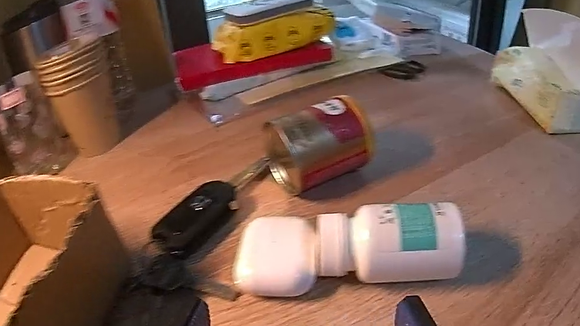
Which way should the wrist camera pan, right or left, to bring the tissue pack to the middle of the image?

Right.

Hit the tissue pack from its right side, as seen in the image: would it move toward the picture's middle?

Yes.

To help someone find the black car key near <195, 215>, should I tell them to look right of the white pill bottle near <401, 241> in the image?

No.

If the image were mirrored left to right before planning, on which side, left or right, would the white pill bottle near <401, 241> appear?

Left.

